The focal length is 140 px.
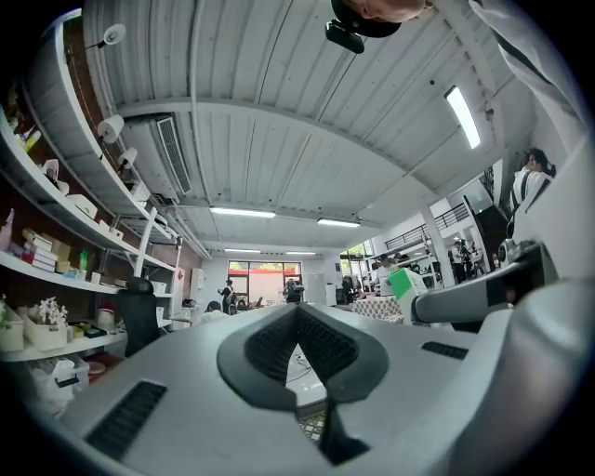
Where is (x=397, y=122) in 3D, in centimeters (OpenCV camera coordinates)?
(139.6, -157.7, 135.1)

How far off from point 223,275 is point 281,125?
17.597ft

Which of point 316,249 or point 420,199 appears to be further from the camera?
point 316,249

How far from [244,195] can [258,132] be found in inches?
54.03

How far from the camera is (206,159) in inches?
69.73

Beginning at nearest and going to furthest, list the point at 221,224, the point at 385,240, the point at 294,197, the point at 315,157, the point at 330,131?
the point at 330,131 < the point at 315,157 < the point at 294,197 < the point at 221,224 < the point at 385,240

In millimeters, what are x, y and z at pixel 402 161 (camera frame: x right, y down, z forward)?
(1906, -1354, 1985)

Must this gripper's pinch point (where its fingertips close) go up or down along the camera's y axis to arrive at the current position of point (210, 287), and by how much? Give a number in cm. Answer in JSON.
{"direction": "down", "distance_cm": 195.0}

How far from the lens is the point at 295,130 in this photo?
1.563 metres

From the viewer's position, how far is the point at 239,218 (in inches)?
134.12

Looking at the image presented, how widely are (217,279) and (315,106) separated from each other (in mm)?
5909

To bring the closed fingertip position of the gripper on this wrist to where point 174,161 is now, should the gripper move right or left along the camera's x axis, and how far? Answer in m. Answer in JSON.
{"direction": "left", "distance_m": 1.645}

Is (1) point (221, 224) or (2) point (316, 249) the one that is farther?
(2) point (316, 249)

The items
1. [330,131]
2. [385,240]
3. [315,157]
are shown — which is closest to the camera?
[330,131]

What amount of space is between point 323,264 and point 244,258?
3.202m

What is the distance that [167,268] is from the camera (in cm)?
174.7

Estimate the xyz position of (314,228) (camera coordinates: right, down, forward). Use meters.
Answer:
(0.576, -0.254, 4.285)

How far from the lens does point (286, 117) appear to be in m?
1.225

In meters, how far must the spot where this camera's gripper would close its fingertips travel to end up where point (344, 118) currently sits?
2.095

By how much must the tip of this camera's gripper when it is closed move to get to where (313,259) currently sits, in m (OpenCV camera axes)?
(0.726, 0.919, 5.608)

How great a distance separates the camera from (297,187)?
2601mm

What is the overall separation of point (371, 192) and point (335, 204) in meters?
0.865

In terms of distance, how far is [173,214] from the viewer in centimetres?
240.0

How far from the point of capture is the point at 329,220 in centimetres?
304.7

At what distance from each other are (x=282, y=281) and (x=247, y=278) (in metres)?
1.366

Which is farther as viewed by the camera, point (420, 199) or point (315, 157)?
point (420, 199)

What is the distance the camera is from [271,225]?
12.889 feet
